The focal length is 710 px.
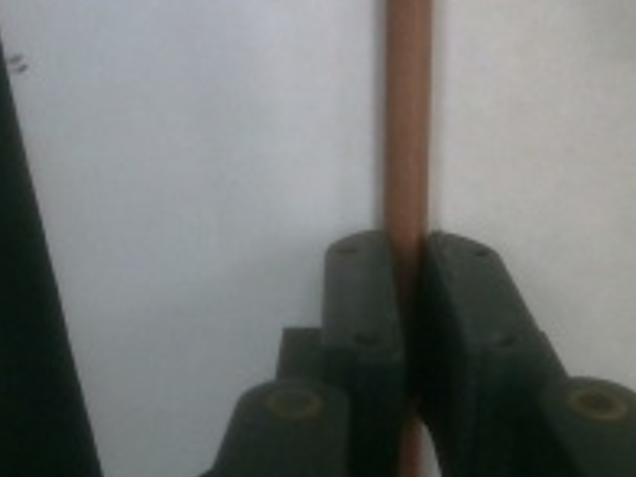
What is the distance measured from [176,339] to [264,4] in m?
0.054

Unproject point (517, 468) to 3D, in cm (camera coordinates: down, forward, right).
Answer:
(2.3, 7.0, 2.0)

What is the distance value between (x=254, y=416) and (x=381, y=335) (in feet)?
0.054

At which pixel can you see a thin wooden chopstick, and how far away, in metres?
(407, 47), 0.107 metres

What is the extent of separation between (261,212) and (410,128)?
0.026 meters

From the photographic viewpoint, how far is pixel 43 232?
0.369ft

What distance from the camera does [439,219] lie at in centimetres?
10.6

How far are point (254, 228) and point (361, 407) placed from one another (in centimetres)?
4.5

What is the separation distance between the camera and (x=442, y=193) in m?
0.107

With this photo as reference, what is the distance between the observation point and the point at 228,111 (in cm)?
11.0

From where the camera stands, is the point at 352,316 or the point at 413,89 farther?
the point at 413,89

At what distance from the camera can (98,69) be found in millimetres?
111

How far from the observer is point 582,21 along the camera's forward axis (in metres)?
0.107

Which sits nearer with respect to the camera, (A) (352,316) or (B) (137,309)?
(A) (352,316)

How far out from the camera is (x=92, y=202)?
0.366 feet

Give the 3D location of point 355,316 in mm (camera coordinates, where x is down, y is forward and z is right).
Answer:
(9, 77, 4)

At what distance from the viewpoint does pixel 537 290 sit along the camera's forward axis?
0.109m
